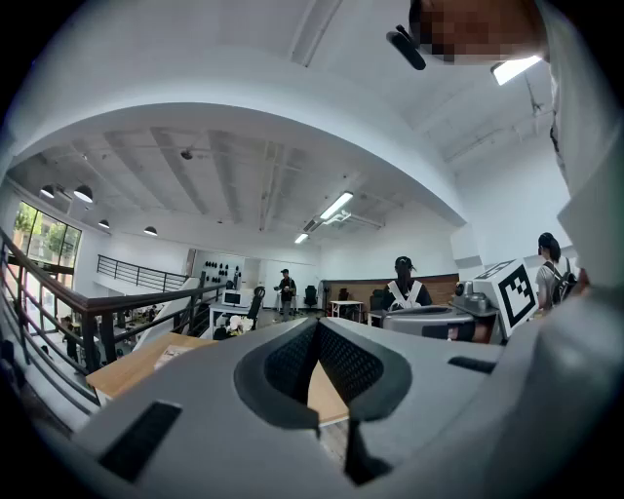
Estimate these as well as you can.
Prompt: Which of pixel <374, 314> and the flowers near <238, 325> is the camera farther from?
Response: Pixel <374, 314>.

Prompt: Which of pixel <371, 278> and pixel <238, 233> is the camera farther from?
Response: Pixel <238, 233>.

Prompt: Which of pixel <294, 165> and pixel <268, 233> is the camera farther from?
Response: Pixel <268, 233>.

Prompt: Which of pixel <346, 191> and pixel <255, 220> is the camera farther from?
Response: Pixel <255, 220>.

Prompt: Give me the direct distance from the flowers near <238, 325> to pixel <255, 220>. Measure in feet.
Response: 18.4 ft.

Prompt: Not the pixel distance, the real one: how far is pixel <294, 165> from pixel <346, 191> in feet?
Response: 3.9 ft.

